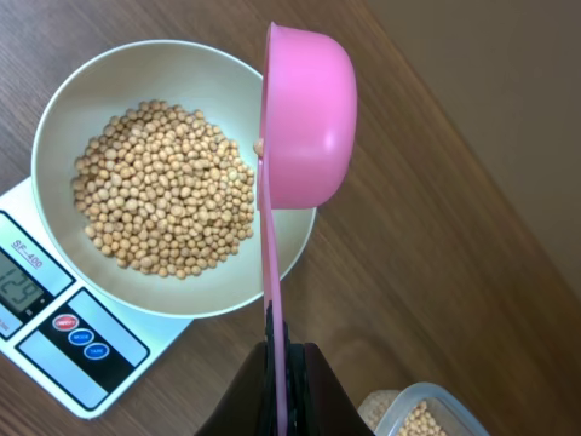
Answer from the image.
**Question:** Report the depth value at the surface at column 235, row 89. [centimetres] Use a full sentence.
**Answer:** From the lens, the surface at column 235, row 89 is about 27.2 centimetres away.

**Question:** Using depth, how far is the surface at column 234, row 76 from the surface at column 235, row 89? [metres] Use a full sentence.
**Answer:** Measured point to point, the surface at column 234, row 76 and the surface at column 235, row 89 are 0.010 metres apart.

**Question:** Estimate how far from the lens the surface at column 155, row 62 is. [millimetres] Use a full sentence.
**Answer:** From the viewpoint of this photo, the surface at column 155, row 62 is 244 millimetres away.

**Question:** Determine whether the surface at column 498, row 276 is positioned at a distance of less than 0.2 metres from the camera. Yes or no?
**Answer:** no

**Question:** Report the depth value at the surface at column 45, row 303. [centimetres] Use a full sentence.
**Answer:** The surface at column 45, row 303 sits 25.9 centimetres from the camera.

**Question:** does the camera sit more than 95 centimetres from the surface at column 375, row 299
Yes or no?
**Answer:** no

